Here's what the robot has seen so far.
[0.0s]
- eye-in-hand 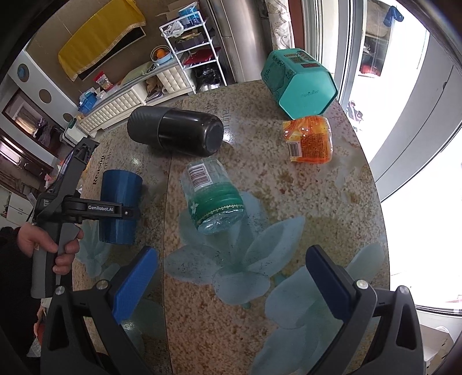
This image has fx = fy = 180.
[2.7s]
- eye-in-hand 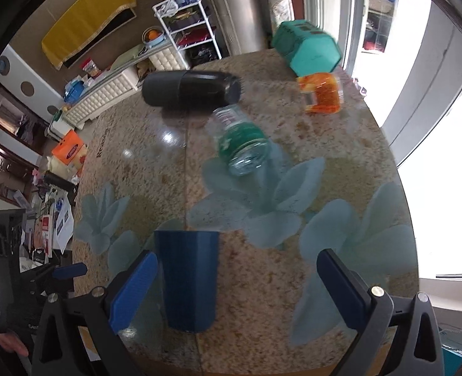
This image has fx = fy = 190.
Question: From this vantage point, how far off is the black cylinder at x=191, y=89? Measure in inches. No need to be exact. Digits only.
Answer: 10

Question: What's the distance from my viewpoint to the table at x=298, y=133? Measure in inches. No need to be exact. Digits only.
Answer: 10

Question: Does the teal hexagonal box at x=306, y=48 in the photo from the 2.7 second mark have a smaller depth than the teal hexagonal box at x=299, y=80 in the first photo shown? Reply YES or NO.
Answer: NO

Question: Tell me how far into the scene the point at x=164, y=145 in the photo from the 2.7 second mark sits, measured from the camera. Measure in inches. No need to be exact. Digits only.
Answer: 13

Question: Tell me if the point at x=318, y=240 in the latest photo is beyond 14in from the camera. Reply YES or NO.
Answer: NO

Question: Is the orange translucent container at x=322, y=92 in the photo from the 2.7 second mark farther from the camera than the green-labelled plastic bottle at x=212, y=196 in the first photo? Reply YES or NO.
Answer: YES

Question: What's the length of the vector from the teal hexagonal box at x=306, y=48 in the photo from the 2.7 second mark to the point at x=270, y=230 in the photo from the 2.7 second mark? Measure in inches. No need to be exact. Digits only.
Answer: 11

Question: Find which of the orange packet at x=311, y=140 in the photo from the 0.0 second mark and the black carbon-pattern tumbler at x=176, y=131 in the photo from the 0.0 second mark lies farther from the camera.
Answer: black carbon-pattern tumbler

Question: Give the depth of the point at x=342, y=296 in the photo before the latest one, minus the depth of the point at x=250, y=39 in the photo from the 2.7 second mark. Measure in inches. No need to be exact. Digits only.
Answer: -46

